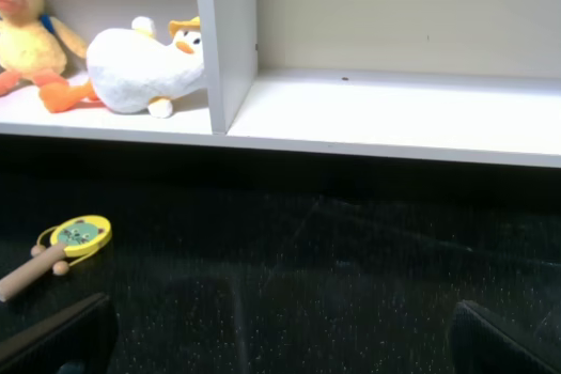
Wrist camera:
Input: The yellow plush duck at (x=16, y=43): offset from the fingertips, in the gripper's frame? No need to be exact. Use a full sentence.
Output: The TCP reaches the yellow plush duck at (x=16, y=43) after a tool-frame translation of 0.29 metres to the left, 0.04 metres up and 0.33 metres forward.
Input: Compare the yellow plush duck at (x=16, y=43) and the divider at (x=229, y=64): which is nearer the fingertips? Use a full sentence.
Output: Between the divider at (x=229, y=64) and the yellow plush duck at (x=16, y=43), the end-of-arm tool is nearest to the divider.
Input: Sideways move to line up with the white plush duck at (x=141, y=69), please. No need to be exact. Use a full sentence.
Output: The lateral move that lines the hand up with the white plush duck at (x=141, y=69) is 0.13 metres to the left.
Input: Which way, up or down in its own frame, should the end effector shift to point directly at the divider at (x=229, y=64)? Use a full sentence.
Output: In gripper coordinates, the vertical direction toward the divider at (x=229, y=64) is up.
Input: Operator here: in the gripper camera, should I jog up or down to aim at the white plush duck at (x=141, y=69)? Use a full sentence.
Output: Aiming the end effector at the white plush duck at (x=141, y=69) requires, in the camera image, a move up.
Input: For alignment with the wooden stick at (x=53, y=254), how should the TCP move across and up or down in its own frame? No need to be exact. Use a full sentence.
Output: To line the gripper up with the wooden stick at (x=53, y=254) in its own frame, it should move 0.20 metres to the left and 0.11 metres down.
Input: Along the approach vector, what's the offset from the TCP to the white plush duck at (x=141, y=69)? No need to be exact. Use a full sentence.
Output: The axial distance from the jaws to the white plush duck at (x=141, y=69) is 0.25 metres.
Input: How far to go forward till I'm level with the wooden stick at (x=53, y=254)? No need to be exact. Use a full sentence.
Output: Moving straight along its axis, the tool tip reaches the level of the wooden stick at (x=53, y=254) after 0.16 metres.
